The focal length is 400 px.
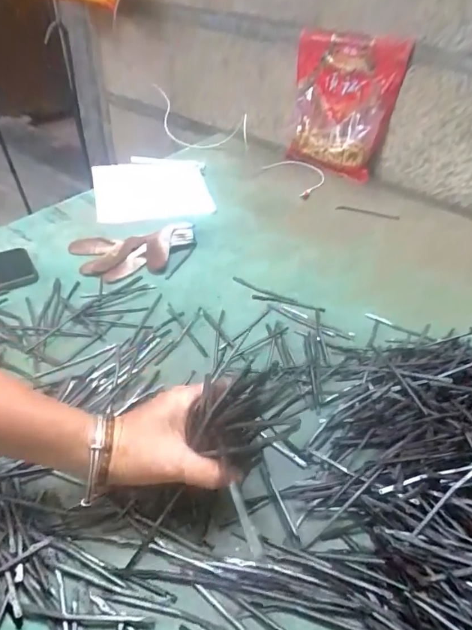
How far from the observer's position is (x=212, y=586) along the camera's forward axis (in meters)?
0.295

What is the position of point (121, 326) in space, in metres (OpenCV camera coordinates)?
(-0.140, 0.015, 0.488)

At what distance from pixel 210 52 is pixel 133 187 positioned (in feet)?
1.151

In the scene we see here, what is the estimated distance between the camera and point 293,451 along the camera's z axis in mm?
378

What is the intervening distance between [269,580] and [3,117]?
2277 mm

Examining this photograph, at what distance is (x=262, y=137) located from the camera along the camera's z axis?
932mm

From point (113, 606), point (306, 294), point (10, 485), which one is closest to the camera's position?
point (113, 606)

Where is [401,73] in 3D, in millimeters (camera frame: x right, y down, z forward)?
(300, -437, 737)

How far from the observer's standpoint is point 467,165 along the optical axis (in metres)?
0.739

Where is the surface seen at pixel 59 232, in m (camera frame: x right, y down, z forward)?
(-0.277, -0.129, 0.630)

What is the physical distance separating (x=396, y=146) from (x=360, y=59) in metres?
0.170

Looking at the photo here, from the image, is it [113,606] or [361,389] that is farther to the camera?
[361,389]

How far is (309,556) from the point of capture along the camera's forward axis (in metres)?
0.312

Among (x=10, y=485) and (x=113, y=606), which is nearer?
(x=113, y=606)

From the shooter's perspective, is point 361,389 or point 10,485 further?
point 361,389

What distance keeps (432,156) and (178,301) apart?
22.77 inches

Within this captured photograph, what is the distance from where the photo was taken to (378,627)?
276mm

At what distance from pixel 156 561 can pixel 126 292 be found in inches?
12.94

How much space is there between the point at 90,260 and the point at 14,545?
0.377 m

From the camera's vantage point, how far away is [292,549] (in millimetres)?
316

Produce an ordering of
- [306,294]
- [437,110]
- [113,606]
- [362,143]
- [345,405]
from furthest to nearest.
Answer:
[362,143] → [437,110] → [306,294] → [345,405] → [113,606]

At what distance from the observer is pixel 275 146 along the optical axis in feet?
2.973

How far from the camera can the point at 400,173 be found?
0.810m
